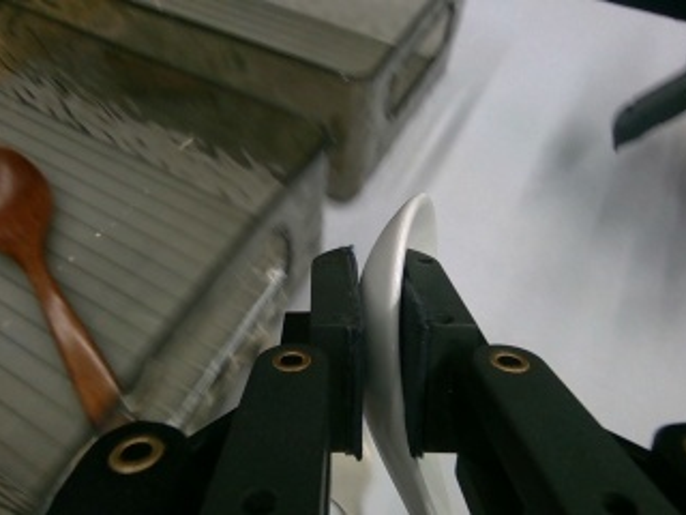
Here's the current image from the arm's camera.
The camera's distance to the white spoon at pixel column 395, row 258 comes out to 4.0 inches.
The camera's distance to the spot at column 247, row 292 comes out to 6.4 inches.
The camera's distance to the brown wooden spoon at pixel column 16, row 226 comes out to 8.2 inches.
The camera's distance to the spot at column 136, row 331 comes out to 7.9 inches.
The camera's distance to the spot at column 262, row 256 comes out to 6.3 inches.
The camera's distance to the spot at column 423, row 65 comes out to 10.0 inches.
